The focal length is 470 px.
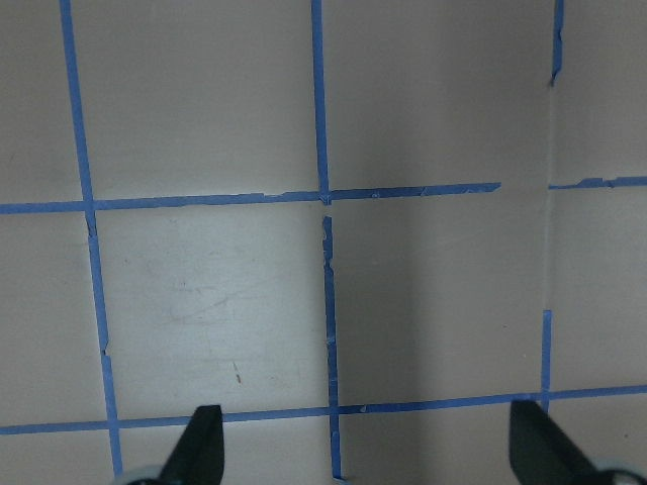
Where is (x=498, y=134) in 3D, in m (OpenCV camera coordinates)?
(0.177, -0.110, 0.483)

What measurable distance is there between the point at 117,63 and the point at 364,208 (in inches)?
11.04

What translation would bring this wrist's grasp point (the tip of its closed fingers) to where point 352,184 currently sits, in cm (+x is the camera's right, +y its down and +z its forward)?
(1.3, -11.8, 32.2)

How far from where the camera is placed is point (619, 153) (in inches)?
19.41

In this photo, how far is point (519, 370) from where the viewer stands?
526 millimetres

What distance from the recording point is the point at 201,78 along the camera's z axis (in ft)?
1.502

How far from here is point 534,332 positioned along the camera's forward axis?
1.705 ft

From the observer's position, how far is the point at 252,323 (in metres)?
0.500

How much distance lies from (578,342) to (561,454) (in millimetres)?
472

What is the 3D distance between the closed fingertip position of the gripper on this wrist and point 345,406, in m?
0.381

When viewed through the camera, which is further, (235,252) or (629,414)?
(629,414)

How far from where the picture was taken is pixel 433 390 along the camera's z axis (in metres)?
0.524

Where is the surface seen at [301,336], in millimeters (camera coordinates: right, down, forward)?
(-28, 103, 505)

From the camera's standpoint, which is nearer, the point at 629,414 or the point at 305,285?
the point at 305,285

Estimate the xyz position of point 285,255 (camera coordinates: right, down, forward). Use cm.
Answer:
(-4.4, 1.4, 49.0)

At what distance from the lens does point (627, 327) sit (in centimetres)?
52.5

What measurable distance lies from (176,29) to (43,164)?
18.6 cm

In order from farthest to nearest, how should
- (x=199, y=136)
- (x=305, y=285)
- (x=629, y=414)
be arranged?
1. (x=629, y=414)
2. (x=305, y=285)
3. (x=199, y=136)

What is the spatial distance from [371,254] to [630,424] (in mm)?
372

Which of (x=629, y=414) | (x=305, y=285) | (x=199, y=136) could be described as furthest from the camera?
(x=629, y=414)

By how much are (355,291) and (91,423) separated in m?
0.321

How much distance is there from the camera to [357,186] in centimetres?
48.3

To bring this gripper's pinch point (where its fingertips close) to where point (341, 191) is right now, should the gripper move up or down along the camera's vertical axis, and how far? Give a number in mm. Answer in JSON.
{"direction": "up", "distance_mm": 110}

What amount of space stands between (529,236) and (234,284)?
1.047 ft

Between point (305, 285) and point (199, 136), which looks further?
point (305, 285)

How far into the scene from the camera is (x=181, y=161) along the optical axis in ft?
1.539

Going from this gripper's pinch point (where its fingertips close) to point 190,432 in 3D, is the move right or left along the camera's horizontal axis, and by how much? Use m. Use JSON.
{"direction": "left", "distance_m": 0.049}
